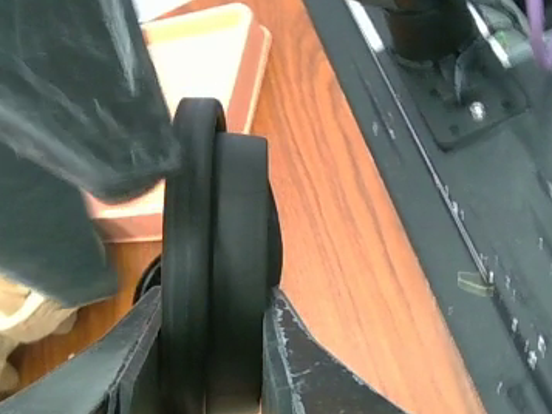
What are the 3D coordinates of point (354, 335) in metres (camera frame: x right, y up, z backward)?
(0.053, -0.088, -0.413)

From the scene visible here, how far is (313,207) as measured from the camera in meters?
0.478

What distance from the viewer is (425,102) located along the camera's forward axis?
47.6 centimetres

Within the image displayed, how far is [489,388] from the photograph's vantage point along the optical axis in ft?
1.206

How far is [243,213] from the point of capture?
0.396ft

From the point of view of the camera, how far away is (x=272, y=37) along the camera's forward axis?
0.596 m

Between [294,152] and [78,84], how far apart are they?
0.439 metres

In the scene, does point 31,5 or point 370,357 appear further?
point 370,357

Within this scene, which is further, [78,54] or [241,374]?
[241,374]

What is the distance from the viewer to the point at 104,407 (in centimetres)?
7.9

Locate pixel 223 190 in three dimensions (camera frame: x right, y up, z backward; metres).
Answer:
(-0.011, 0.003, -0.121)

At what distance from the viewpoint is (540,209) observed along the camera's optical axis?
406mm

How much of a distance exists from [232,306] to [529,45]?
429 millimetres

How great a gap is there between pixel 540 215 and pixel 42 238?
356mm

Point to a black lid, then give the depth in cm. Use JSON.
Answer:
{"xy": [218, 274], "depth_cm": 11.8}

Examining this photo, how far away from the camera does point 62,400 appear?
0.081 meters

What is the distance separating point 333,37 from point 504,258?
271mm

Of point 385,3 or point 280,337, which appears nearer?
point 280,337
